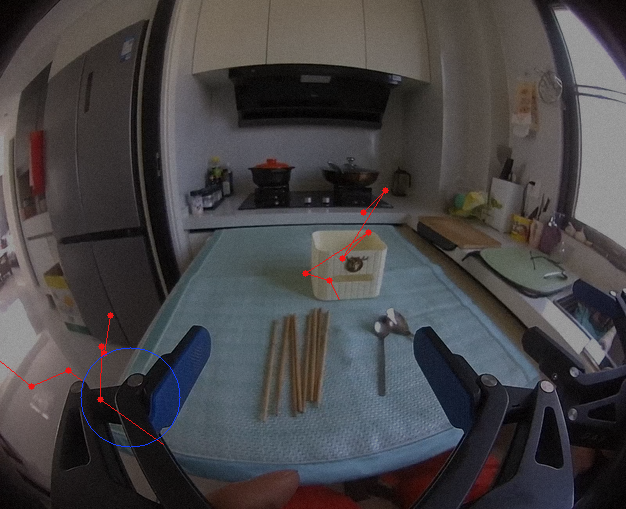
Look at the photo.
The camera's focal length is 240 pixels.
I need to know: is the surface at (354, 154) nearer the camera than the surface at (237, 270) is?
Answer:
no
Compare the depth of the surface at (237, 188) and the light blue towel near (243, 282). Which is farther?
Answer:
the surface at (237, 188)
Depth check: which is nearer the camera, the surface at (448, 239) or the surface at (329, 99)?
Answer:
the surface at (448, 239)
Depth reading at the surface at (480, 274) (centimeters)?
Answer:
approximately 57.1 centimeters
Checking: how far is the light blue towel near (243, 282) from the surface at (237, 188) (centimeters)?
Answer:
approximately 104.3 centimeters
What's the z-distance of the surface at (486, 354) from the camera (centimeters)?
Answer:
approximately 35.9 centimeters
